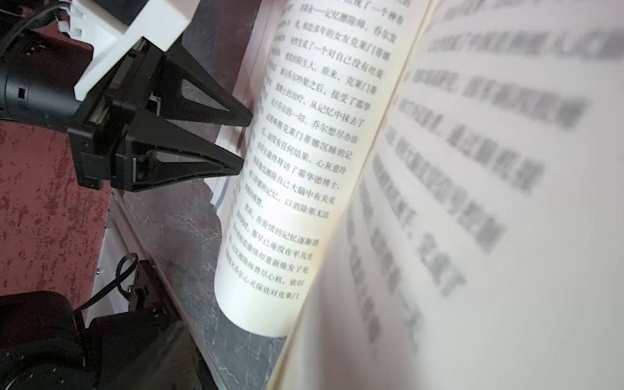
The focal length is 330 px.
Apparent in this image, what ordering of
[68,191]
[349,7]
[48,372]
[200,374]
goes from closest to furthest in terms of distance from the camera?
[349,7]
[48,372]
[200,374]
[68,191]

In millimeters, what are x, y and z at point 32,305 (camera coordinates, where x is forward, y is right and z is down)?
(295, -233, 84)

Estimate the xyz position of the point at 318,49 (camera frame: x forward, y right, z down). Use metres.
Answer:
(0.161, 0.003, -0.068)

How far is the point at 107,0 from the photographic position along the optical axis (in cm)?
16.2

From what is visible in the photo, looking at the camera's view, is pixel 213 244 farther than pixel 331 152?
Yes

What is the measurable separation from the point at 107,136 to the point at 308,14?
14.9 centimetres

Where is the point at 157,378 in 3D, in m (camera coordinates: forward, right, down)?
(0.083, -0.035, 0.039)

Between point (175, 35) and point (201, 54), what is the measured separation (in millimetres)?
218

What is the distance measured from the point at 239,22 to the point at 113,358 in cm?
30.8

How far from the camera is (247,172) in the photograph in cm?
21.0

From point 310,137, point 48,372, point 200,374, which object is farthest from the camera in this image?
point 200,374

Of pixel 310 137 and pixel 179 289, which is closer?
pixel 310 137

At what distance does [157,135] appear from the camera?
0.21 metres

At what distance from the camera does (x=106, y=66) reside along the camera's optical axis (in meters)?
0.19

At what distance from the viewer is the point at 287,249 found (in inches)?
7.67

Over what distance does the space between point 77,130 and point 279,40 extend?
0.13m

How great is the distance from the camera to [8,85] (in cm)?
20.5

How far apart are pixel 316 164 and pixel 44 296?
11.31 inches

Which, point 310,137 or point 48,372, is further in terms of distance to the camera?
point 48,372

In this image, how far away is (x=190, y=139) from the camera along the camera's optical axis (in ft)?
0.74

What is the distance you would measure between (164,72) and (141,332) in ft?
0.76

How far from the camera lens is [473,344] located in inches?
4.03

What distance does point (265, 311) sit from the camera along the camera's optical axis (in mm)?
212
